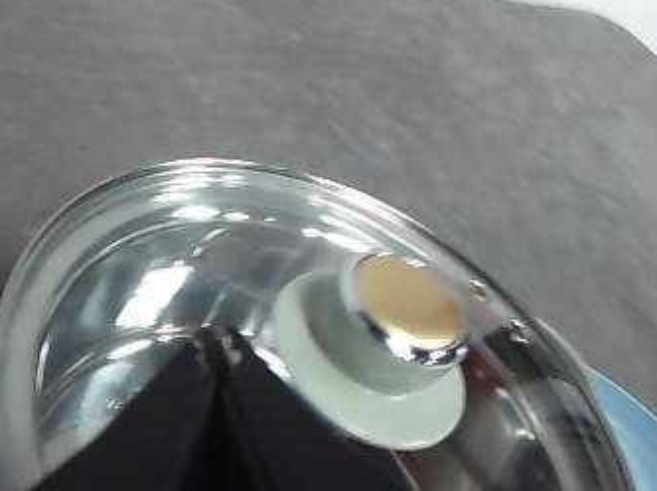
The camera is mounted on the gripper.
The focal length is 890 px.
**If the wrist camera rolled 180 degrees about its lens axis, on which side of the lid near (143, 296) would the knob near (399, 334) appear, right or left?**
left

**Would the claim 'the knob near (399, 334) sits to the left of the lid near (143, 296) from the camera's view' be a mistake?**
yes

